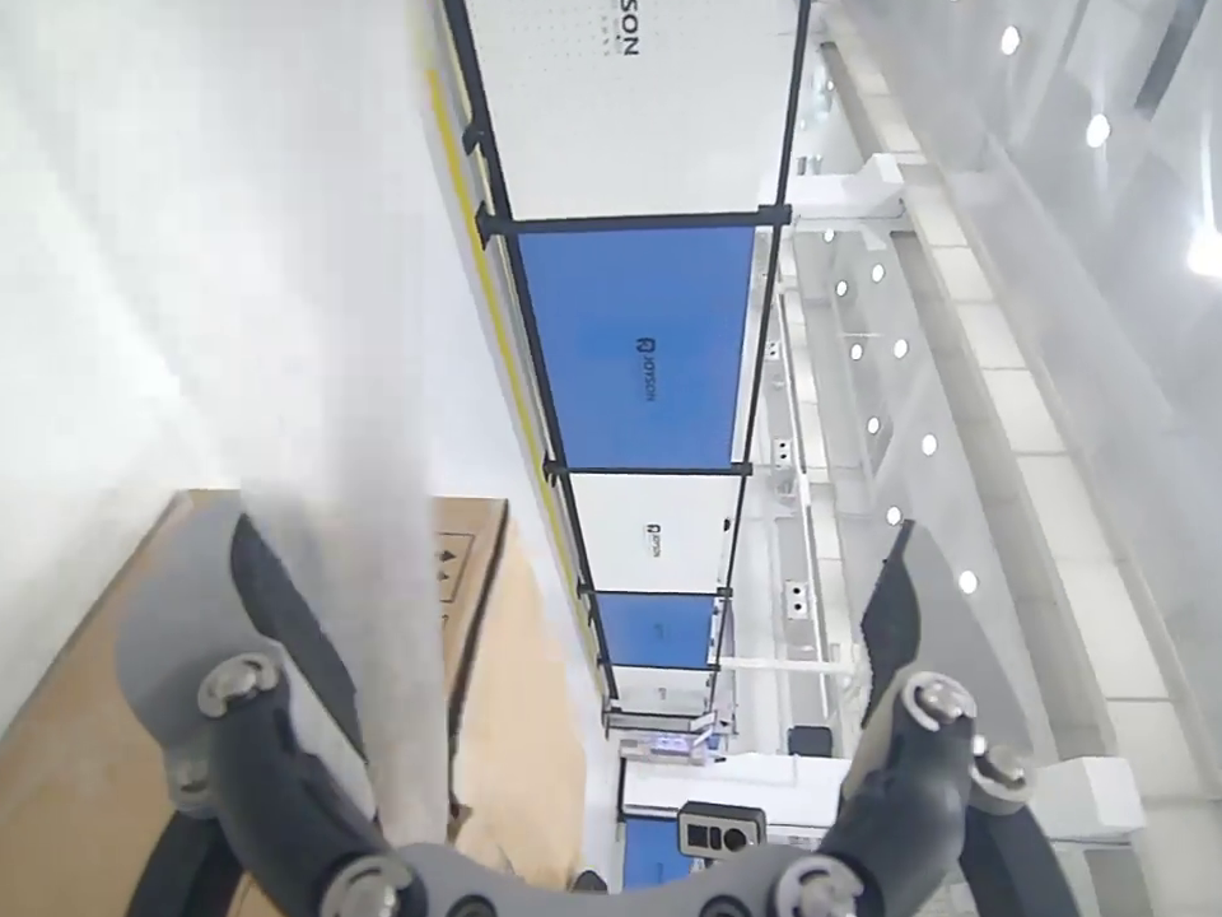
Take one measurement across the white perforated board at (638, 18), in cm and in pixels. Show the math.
Actual size ≈ 90.6 cm
Edges: (470, 22), (793, 16)
Size in pixels = √((793 − 470)² + (22 − 16)²) = 323 px
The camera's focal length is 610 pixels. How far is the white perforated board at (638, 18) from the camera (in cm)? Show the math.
Distance from the camera = focal length × actual size ÷ size in pixels = 610 × 90.6 ÷ 323 = 171.1 cm
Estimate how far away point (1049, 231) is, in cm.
502.6
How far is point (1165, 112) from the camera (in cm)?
368.4
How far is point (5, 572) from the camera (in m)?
0.212
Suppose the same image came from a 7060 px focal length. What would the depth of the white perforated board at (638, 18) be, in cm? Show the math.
Distance from the camera = focal length × actual size ÷ size in pixels = 7060 × 90.6 ÷ 323 = 1980.3 cm
